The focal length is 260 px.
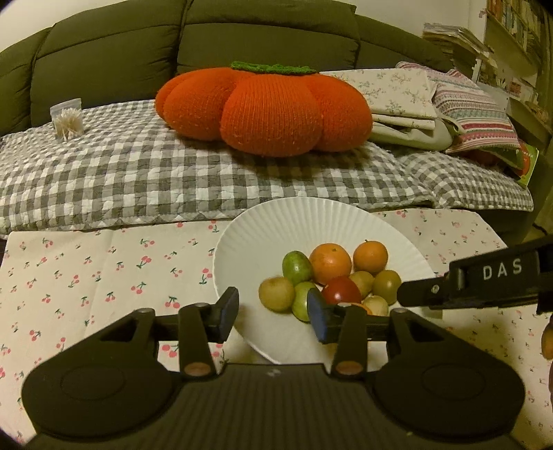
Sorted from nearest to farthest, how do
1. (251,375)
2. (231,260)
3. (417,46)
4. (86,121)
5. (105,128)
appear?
(251,375) → (231,260) → (105,128) → (86,121) → (417,46)

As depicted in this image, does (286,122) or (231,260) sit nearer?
(231,260)

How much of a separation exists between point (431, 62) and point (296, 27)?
1.951ft

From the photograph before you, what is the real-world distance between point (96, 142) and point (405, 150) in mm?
634

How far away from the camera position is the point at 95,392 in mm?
42

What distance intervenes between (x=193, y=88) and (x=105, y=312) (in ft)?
0.935

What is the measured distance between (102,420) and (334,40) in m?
0.943

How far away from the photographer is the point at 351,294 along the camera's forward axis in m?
0.206

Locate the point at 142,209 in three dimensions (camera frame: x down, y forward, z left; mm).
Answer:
(-28, 280, 157)

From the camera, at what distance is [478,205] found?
42.5 cm

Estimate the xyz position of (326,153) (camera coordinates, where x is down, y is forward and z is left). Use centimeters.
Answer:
(-12.1, 37.7, -8.1)

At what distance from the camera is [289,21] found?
0.617m

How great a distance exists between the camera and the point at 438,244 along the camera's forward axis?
0.323 meters

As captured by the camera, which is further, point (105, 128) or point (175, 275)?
point (105, 128)

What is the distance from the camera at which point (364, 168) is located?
378 millimetres

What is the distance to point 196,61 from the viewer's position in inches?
25.14

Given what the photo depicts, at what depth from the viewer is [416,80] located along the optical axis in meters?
0.503

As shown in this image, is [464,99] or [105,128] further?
[464,99]

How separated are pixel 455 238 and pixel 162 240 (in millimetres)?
418

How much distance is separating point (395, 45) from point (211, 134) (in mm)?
894

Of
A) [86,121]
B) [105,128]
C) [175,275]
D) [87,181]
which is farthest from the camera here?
[86,121]

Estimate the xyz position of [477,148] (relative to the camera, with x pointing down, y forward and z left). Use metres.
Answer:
(-0.209, 0.466, -0.507)

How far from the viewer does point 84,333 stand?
6.80 inches
